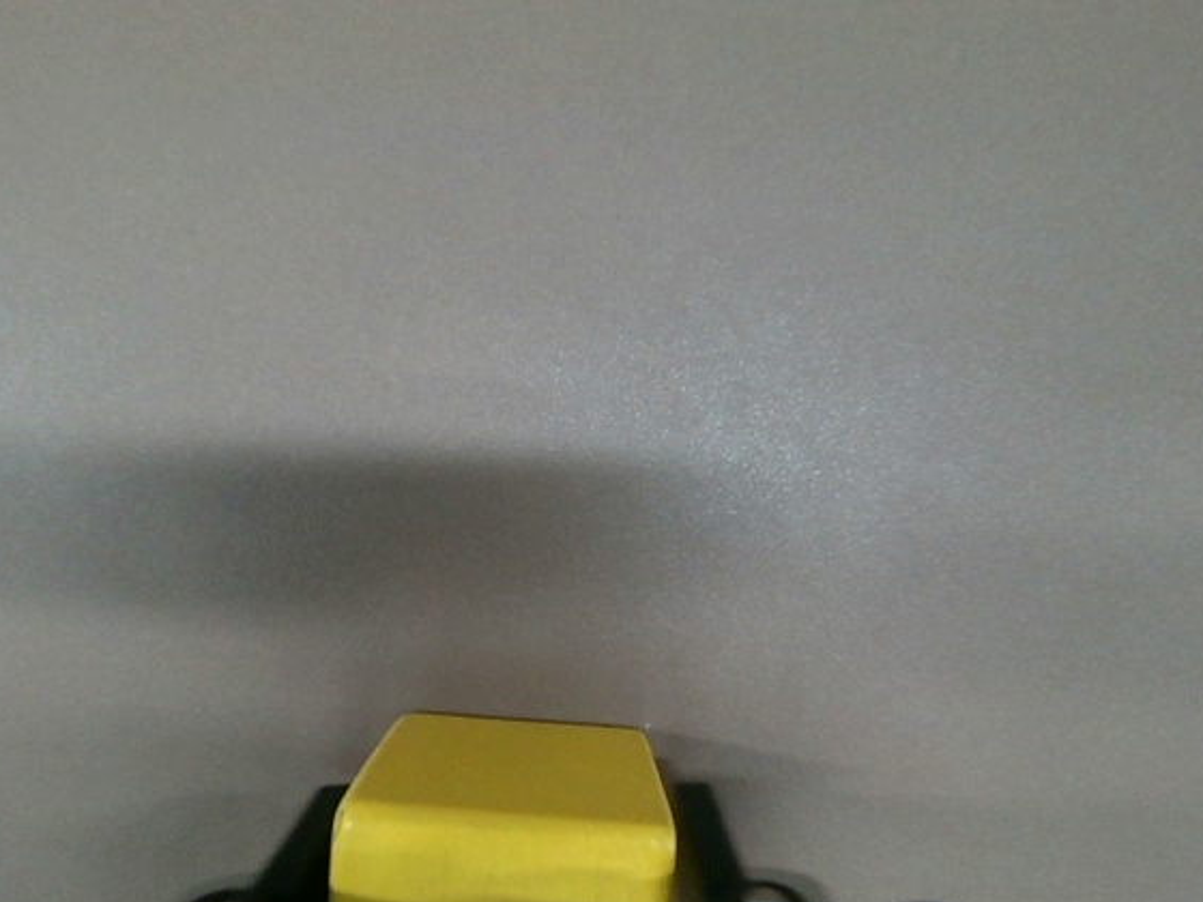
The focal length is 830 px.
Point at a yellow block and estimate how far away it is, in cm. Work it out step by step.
Position in the image: (505, 847)
Edge pixels: (331, 869), (668, 884)
Apparent span = √((668 − 331)² + (884 − 869)²) = 337 px
Actual span ≈ 4.8 cm
Depth = focal length × actual span / apparent span = 830 × 4.8 / 337 = 11.8 cm
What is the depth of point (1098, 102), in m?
0.15
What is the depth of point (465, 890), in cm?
11.7
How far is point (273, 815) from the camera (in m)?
0.16
